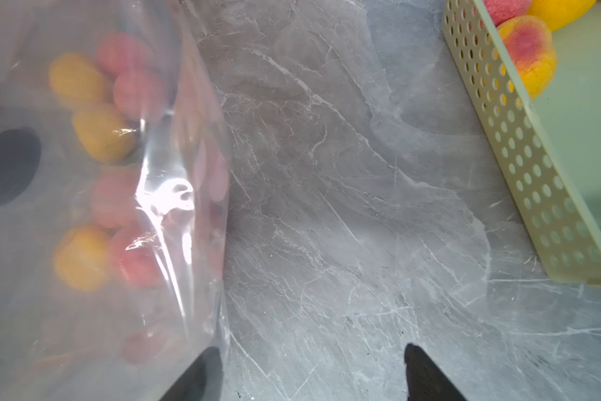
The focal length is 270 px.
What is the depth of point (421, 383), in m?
0.081
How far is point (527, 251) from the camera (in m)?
0.235
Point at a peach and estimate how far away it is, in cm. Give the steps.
Location: (526, 33)
Edge pixels: (517, 17), (549, 83)
Size in the image = √((549 - 517)² + (83 - 17)²) = 73 px
Real size ≈ 5.7 cm
Distance = focal length × real size / size in the image = 270 × 5.7 / 73 = 21.1 cm
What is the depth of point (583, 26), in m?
0.270
